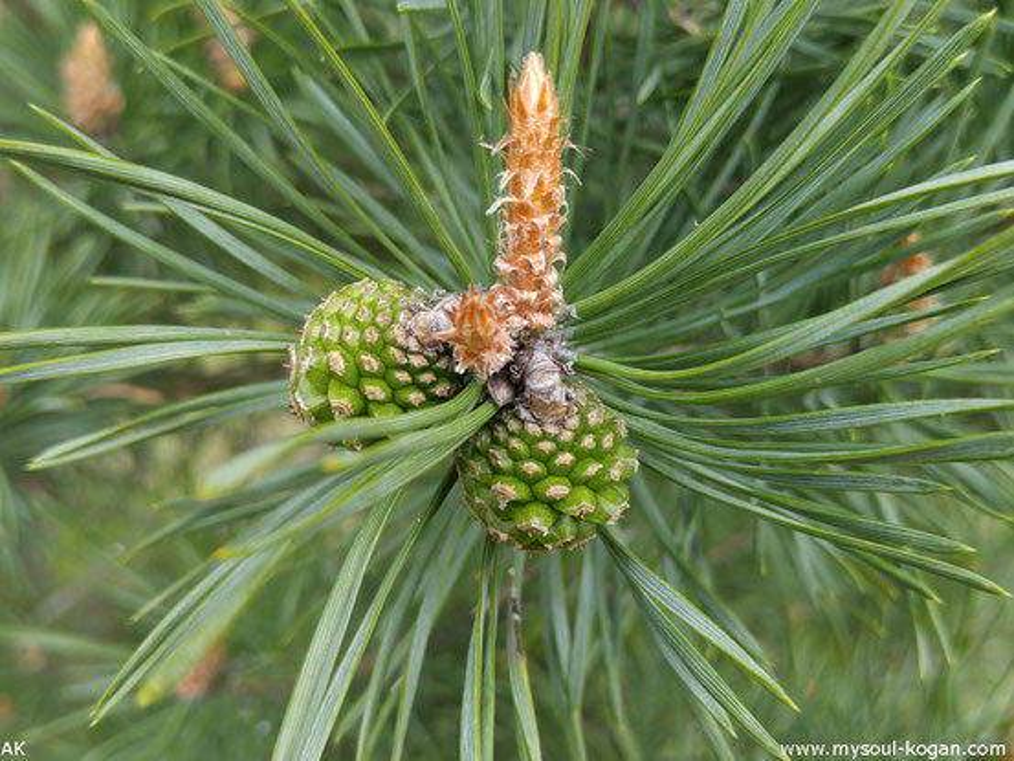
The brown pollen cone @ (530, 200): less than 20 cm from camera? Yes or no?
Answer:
yes
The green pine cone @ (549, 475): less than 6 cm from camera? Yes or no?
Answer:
no
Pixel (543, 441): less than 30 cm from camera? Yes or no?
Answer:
yes
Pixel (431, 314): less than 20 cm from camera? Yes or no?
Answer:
yes
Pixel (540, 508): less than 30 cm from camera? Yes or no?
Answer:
yes
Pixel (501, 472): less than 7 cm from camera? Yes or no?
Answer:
no
